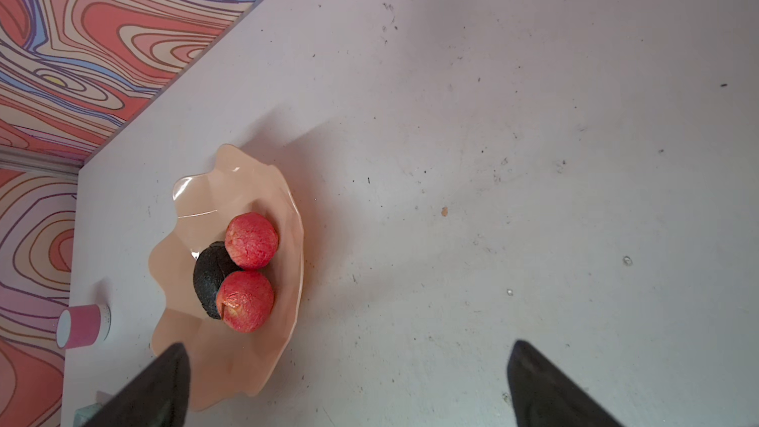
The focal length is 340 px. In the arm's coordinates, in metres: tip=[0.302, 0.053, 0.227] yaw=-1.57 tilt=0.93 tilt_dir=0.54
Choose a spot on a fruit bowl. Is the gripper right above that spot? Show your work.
Fruit bowl: at (233, 358)
Going straight down, the gripper lands at: (496, 305)
Offset right in the image ~ -0.270 m
Offset up in the image ~ -0.058 m
Image right, in the arm's axes = (cos(yaw), sin(yaw)) = (cos(-1.57), sin(-1.57)) = (0.001, -1.000)
Image up, in the arm's axes = (-sin(yaw), cos(yaw)) = (1.000, 0.001)
Move = offset right * image right + offset up * image up = -0.270 * (0.001, -1.000) + (-0.058) * (1.000, 0.001) = (-0.058, 0.270) m
Target = tip + move = (0.302, 0.053) + (-0.058, 0.270) = (0.244, 0.323) m
Length of the move = sqrt((-0.058)**2 + 0.270**2) = 0.276 m
Lined up (within 0.02 m)? 0.276 >= 0.02, so no
